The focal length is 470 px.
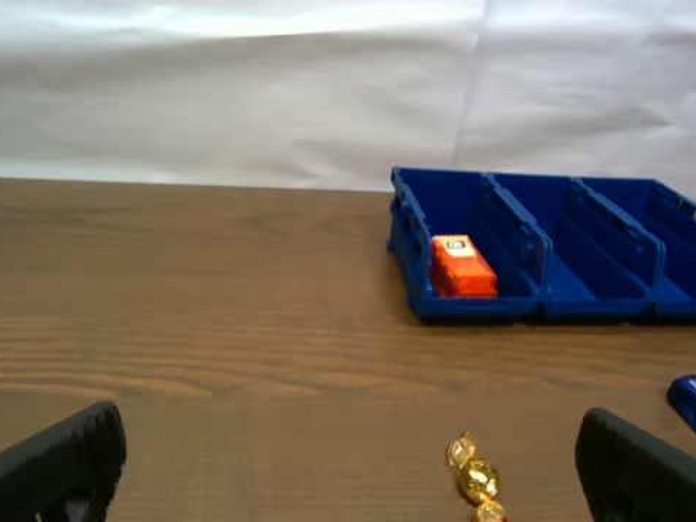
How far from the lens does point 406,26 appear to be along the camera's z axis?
52.5 cm

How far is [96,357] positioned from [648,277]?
0.440 metres

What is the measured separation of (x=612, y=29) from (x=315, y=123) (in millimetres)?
363

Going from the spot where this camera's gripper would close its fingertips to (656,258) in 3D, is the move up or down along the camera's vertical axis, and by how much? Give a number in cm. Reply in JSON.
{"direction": "up", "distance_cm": 3.8}

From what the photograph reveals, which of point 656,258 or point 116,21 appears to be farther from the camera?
point 116,21

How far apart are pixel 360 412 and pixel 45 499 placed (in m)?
0.249

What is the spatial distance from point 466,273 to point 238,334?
0.626 ft

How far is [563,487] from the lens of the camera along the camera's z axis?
0.277 metres

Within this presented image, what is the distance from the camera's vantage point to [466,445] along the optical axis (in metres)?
0.294

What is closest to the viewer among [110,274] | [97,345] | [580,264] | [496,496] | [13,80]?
[496,496]

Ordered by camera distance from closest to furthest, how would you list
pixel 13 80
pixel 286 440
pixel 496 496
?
pixel 496 496 < pixel 286 440 < pixel 13 80

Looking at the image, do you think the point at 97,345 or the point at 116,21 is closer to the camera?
the point at 97,345

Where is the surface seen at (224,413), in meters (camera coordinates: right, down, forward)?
(-0.080, 0.099, 0.303)

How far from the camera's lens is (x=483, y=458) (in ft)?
0.950

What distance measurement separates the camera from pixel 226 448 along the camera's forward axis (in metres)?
0.281

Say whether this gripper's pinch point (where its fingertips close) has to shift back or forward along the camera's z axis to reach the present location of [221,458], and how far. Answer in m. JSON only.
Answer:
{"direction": "forward", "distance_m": 0.179}

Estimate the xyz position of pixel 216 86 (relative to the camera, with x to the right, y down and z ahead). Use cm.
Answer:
(-15.3, -20.4, 54.5)

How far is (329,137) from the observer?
58.4 cm

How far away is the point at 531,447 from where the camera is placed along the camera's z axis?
0.300m

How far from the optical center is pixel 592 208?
0.462 m

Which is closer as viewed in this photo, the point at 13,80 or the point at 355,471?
the point at 355,471

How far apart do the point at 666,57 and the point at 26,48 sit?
0.743 metres

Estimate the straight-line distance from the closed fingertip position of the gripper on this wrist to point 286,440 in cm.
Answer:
21.1

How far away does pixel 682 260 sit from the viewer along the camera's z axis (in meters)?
0.469

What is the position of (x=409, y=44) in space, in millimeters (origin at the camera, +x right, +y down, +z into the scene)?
(70, -246, 534)

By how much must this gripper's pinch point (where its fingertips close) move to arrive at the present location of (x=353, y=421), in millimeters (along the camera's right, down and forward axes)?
(4, 69, 210)

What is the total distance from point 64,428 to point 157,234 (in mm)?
439
